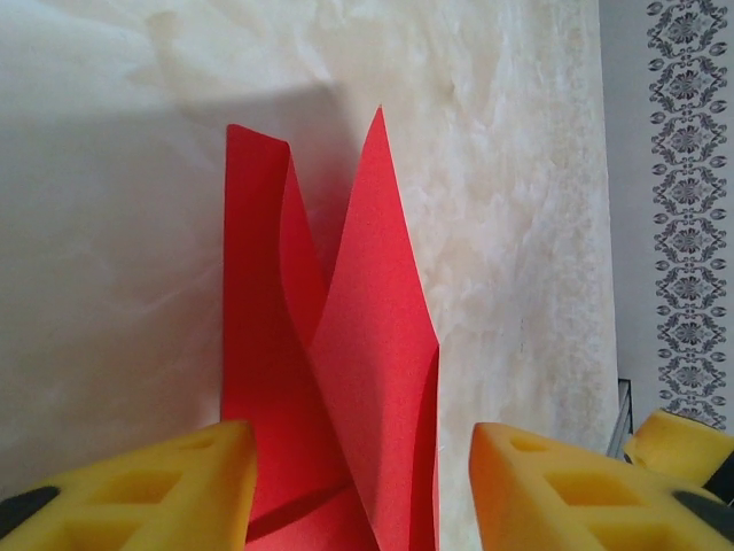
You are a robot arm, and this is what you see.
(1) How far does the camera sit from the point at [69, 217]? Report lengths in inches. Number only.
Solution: 3.2
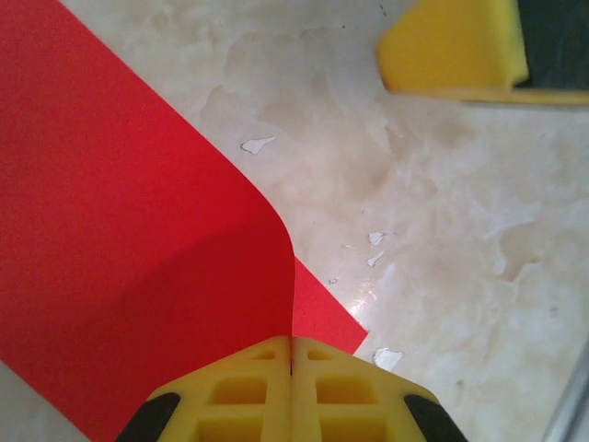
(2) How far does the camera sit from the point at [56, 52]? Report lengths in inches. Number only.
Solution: 5.4
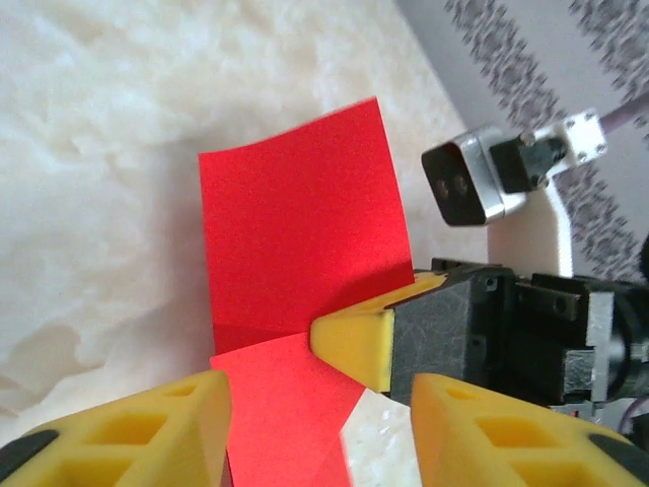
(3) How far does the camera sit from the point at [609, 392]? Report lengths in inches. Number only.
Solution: 6.8
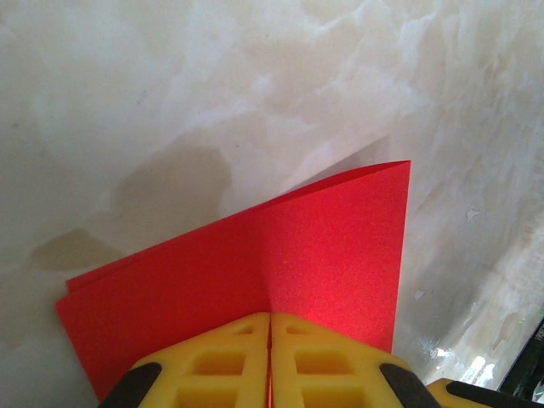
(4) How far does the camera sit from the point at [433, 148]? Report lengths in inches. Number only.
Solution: 5.1
